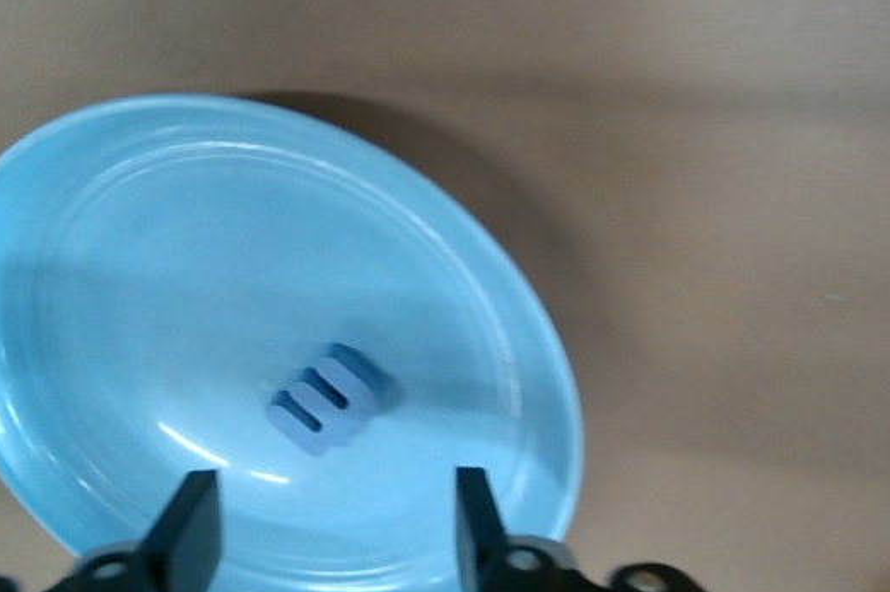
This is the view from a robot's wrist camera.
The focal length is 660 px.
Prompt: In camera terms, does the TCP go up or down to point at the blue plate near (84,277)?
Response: In the wrist camera image, pointing straight at the blue plate near (84,277) requires the gripper to move up.

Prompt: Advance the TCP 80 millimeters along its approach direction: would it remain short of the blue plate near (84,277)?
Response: no

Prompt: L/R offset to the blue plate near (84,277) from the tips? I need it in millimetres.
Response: Relative to the jaws, the side-to-side position of the blue plate near (84,277) is 83 millimeters left.

